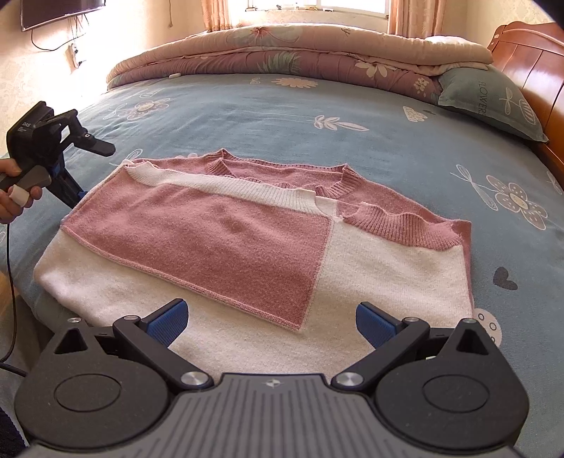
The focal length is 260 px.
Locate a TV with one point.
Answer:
(59, 11)

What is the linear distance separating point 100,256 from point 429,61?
1.067 metres

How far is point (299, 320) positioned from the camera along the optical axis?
191mm

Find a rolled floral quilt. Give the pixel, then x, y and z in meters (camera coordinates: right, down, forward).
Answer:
(300, 49), at (0.099, -0.721, 0.783)

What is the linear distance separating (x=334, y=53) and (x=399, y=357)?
1.022 meters

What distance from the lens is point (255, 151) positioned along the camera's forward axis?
15.98 inches

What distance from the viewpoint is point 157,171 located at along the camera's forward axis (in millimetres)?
336

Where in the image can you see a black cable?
[11,282]

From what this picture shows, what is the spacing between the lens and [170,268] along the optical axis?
22.1cm

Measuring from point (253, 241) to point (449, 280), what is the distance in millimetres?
185

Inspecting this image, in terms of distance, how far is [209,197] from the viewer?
28.2 centimetres

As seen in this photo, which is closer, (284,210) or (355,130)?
(284,210)

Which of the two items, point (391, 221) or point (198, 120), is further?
point (198, 120)

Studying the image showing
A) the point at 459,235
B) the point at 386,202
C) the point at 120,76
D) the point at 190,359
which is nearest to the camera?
the point at 190,359

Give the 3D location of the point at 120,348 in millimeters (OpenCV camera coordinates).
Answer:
(-53, 37, 74)

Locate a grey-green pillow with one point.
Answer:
(494, 102)

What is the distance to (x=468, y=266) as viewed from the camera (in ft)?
0.709

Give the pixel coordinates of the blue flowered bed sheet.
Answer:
(352,140)

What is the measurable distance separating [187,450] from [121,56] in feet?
8.049

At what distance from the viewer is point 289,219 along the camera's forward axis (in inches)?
9.90

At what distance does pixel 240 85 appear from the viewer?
2.319 feet

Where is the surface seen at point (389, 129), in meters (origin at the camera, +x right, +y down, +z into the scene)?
(0.243, -0.236, 0.475)
